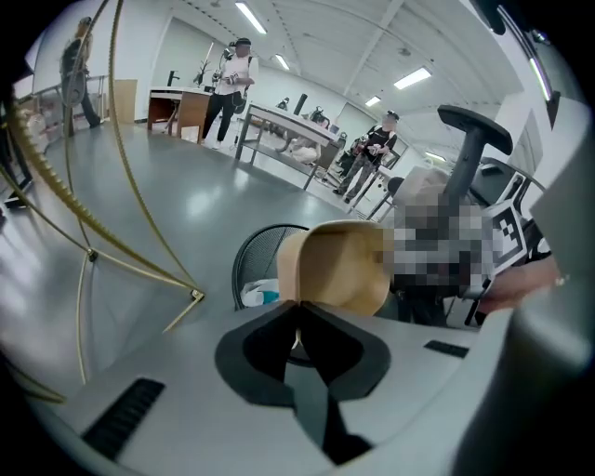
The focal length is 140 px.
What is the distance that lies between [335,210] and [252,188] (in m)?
0.640

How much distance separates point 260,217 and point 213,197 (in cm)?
25.6

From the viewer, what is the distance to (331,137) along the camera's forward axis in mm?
821

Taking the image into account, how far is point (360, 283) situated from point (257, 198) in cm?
70.5

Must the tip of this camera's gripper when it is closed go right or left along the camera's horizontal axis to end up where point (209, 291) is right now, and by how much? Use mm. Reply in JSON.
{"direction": "left", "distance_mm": 264}

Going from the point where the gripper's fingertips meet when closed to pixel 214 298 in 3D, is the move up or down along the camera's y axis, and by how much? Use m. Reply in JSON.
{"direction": "down", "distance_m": 0.126}

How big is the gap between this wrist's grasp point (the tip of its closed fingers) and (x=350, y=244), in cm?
10.5

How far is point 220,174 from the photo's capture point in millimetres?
771

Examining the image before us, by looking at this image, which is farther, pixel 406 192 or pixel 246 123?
pixel 246 123

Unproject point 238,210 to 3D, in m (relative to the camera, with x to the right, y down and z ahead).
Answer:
(-0.275, -0.124, 0.624)

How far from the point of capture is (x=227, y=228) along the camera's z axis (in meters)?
0.533

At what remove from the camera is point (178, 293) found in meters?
0.312

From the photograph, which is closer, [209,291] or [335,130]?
[209,291]

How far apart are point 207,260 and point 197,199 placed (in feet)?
1.108

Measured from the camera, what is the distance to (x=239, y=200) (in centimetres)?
67.8

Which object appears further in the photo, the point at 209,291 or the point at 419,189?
the point at 209,291

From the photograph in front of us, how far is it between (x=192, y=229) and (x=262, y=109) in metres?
0.913

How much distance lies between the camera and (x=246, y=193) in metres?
0.741

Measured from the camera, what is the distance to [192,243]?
1.400 feet

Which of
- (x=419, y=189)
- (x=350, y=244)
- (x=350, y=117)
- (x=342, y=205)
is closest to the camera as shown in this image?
(x=350, y=244)

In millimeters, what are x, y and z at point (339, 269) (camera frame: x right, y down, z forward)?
(58, 44, 183)

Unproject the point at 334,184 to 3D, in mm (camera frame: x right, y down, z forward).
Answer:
(756, -1063, 2688)

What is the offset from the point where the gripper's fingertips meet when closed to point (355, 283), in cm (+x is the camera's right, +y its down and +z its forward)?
(7.5, 1.2, 7.5)

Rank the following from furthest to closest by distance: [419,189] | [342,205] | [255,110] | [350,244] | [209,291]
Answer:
[342,205] > [255,110] > [209,291] > [419,189] > [350,244]

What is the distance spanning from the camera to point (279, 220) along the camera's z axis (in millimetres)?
704

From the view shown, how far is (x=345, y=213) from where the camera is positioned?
113.5cm

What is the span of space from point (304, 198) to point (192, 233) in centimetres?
74.3
